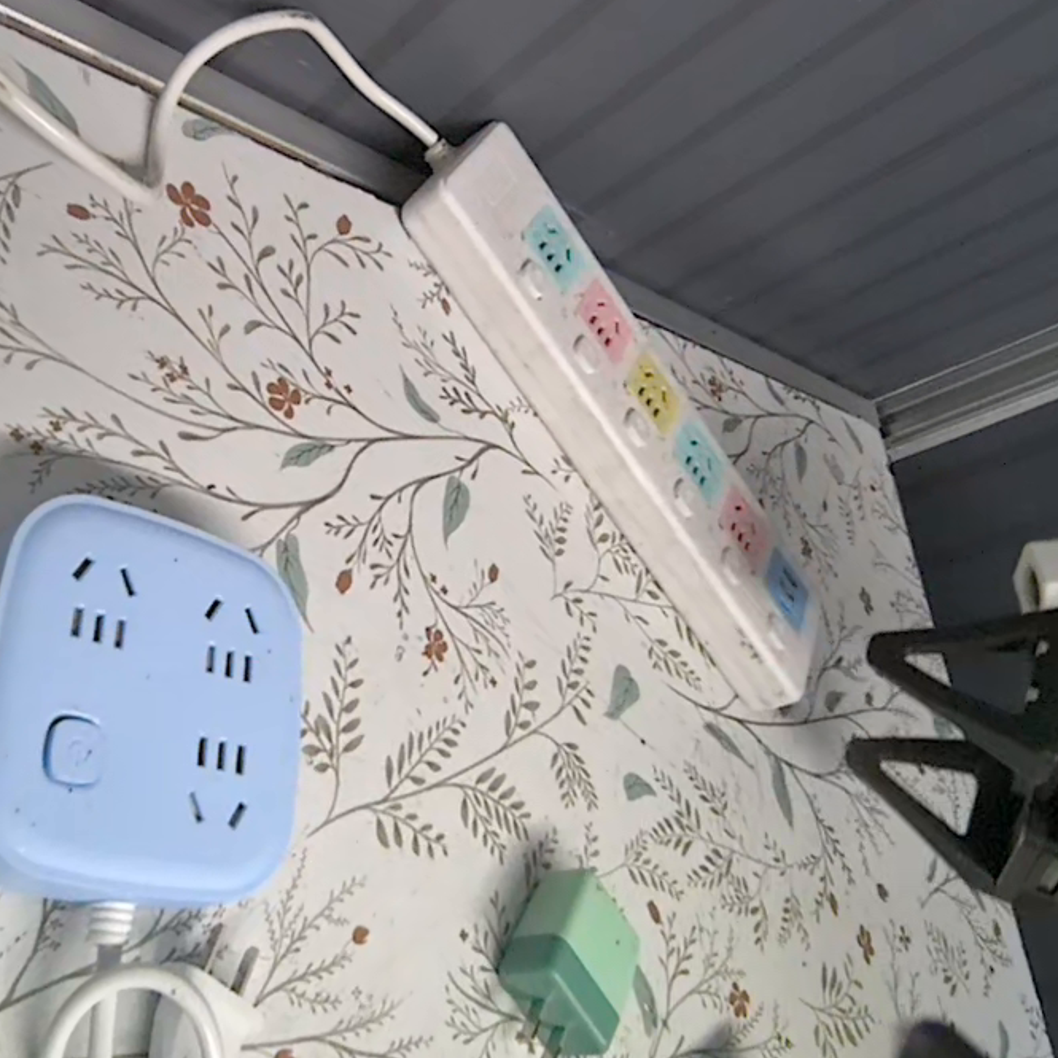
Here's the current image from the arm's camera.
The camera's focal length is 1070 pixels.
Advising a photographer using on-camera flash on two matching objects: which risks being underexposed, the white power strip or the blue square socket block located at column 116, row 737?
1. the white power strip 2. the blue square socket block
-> 1. the white power strip
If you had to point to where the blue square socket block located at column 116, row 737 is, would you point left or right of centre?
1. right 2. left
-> 2. left
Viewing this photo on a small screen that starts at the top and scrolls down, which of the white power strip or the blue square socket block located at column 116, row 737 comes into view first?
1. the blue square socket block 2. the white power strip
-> 2. the white power strip
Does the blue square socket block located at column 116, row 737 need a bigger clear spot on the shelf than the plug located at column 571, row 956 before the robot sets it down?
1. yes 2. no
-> 1. yes
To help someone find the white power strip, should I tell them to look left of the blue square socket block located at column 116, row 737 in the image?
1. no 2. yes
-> 1. no
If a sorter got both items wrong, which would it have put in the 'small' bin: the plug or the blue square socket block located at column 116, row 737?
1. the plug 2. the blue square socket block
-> 2. the blue square socket block
